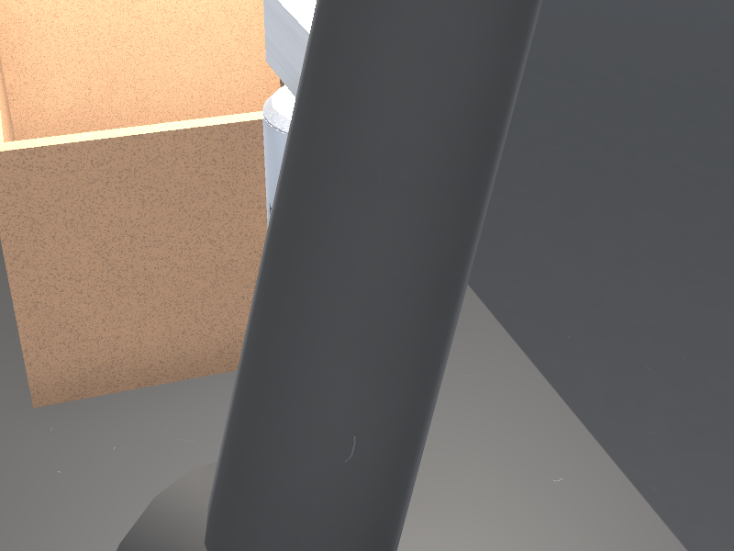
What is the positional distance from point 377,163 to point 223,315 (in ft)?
1.37

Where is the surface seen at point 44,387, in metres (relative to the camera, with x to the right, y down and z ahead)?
(-0.194, 0.067, 0.657)

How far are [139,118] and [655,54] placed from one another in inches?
122.39

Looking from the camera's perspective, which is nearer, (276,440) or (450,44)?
(450,44)

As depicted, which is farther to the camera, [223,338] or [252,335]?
[223,338]

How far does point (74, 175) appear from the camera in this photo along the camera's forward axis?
23.39 inches

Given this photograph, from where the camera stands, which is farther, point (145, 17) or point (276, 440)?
point (145, 17)

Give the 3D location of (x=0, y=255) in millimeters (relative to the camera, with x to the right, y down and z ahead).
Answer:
(-271, -15, 811)

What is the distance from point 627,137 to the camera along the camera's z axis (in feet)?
10.54

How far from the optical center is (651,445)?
2.06 meters

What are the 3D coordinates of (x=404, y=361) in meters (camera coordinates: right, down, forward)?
(0.010, 0.022, 0.283)

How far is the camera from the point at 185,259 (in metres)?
0.64

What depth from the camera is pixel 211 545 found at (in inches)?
12.13

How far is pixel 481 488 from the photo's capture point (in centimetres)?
60.8

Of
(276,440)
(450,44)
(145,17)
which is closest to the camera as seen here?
(450,44)

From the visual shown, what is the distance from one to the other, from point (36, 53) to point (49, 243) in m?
0.37

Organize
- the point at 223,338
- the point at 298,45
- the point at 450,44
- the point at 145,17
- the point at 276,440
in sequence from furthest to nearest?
the point at 145,17, the point at 223,338, the point at 298,45, the point at 276,440, the point at 450,44

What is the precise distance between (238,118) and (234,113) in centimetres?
40.4

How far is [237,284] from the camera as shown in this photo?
26.10 inches

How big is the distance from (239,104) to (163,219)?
1.315 ft

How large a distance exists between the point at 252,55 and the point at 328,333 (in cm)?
74.4

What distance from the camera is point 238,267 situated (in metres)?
0.66

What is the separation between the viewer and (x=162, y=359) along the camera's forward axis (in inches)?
26.54
